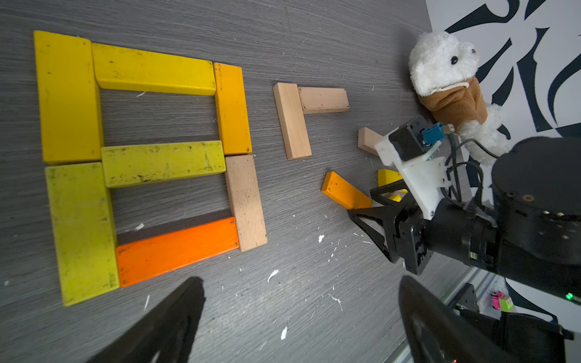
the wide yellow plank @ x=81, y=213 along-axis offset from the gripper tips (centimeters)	5
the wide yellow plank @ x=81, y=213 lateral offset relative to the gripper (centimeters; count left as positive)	15
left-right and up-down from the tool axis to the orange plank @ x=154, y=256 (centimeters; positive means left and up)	(11, -4)
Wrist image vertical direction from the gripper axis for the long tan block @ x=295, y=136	up
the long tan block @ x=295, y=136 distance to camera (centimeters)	25
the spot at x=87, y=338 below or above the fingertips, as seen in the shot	below
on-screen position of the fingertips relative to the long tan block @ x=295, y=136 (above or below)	below
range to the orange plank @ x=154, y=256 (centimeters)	16
